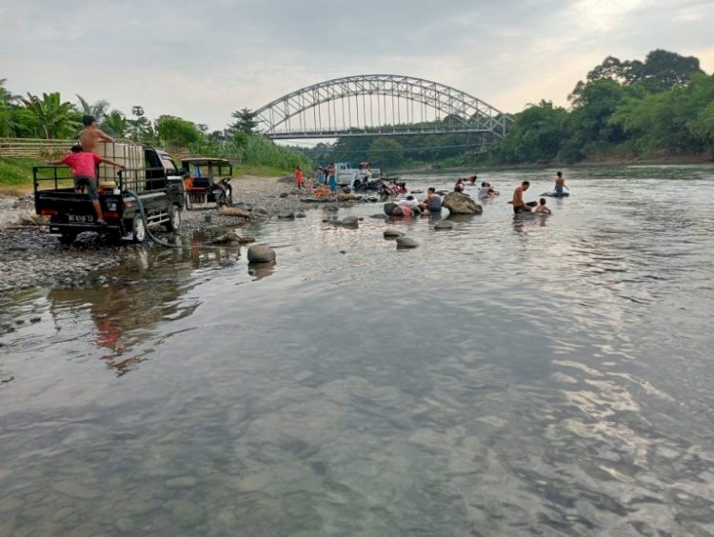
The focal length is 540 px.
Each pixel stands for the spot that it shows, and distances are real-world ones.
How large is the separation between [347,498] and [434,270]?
810 cm

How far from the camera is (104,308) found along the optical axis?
836 centimetres

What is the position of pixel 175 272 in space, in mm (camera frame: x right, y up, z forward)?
(-3782, -89, 11219)

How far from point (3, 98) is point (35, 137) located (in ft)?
14.8

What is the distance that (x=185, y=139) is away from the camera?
56906mm

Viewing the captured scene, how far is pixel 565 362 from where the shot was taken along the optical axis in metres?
5.97

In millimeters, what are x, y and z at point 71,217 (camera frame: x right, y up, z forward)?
(-6771, 1209, 12773)

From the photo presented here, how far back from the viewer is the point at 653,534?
326 centimetres

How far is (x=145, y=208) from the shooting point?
1427cm

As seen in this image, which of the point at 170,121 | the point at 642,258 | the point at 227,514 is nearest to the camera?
the point at 227,514

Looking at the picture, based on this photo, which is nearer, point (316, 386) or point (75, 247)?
point (316, 386)

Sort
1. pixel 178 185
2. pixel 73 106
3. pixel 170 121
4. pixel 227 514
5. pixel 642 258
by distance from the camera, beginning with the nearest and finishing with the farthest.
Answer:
1. pixel 227 514
2. pixel 642 258
3. pixel 178 185
4. pixel 73 106
5. pixel 170 121

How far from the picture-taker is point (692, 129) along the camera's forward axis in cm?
7144

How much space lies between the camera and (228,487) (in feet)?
12.4

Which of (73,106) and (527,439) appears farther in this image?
(73,106)

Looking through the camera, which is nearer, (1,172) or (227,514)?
(227,514)

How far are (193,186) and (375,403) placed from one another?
22.1 metres

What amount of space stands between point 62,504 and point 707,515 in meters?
4.22

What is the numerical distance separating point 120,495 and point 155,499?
0.26m

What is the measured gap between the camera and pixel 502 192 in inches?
1581

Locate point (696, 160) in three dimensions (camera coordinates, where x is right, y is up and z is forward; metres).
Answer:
(47.40, 15.09, 75.12)

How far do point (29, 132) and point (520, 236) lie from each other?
35846mm

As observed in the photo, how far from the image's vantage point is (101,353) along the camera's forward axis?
6473 mm
